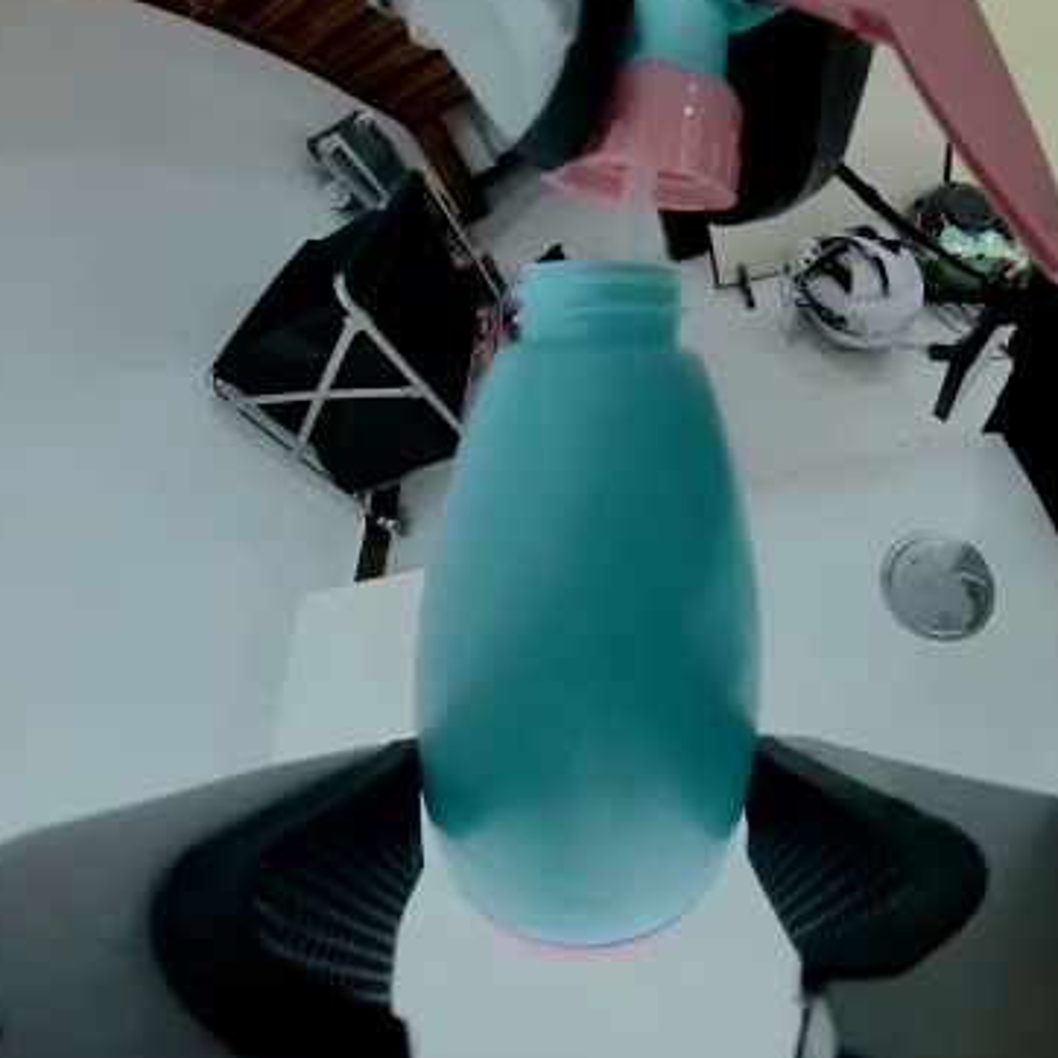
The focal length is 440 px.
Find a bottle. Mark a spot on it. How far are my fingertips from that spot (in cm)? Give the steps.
Where the fingertips would meet: pixel (614, 729), depth ~ 11.0 cm
Bottle: pixel (591, 585), depth ~ 5.9 cm
Forward = object depth - fingertip depth = 5.9 - 11.0 = -5.1 cm
Right of the fingertips ~ -0.7 cm
Down from the fingertips ~ -4.5 cm
Total distance = sqrt(forward**2 + right**2 + down**2) = sqrt((-5.1)**2 + (-0.7)**2 + (-4.5)**2) = 6.8 cm
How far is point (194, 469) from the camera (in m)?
0.849
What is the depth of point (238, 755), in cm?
78.9
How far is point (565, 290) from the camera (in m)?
0.060
